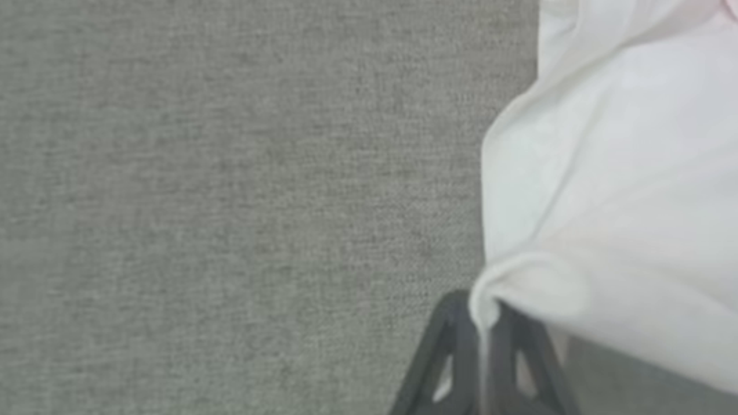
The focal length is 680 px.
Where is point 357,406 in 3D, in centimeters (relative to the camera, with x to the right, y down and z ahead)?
(-0.3, 4.2, 14.4)

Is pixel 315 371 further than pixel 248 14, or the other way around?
pixel 248 14

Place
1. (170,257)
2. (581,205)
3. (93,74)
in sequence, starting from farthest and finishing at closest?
(93,74) > (170,257) > (581,205)

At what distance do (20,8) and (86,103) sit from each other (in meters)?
0.041

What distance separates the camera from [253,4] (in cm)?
19.4

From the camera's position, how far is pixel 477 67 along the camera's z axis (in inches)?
6.83

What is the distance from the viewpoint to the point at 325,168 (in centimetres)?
16.8

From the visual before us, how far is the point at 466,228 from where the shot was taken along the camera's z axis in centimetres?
15.5

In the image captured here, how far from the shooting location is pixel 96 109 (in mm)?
186

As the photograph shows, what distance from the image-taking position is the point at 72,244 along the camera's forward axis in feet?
0.560

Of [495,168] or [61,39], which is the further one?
[61,39]

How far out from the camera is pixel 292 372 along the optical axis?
0.149 m

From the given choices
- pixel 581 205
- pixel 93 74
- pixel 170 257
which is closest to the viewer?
pixel 581 205

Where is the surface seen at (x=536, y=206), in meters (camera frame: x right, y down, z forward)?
(0.036, 0.000, 0.141)

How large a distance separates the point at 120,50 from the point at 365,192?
79 mm

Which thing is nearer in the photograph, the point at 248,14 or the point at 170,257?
the point at 170,257

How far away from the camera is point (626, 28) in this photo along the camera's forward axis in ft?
0.521

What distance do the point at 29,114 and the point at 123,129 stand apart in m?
0.025

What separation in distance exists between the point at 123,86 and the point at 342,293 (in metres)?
0.081

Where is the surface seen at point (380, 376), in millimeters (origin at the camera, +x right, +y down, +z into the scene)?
(2, 36, 146)

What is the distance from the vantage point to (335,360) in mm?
149

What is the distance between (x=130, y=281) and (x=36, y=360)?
0.025 metres

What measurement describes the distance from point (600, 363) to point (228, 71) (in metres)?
0.118
